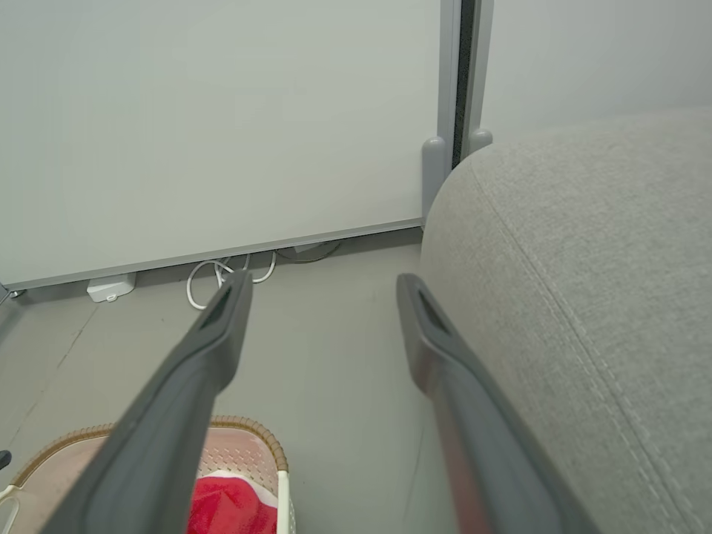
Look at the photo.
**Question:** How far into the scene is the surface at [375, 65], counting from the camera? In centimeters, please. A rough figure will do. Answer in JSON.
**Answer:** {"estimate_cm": 55}

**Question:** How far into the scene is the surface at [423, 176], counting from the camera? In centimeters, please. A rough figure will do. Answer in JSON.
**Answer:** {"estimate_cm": 68}

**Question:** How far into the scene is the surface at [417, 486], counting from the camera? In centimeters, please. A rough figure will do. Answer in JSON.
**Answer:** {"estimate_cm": 45}

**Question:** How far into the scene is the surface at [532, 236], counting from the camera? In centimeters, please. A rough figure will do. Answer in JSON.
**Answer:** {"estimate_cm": 25}

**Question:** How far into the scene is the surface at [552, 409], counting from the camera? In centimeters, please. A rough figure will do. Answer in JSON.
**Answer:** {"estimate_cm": 19}

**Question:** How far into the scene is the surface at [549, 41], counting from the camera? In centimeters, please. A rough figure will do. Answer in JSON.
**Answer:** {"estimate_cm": 56}

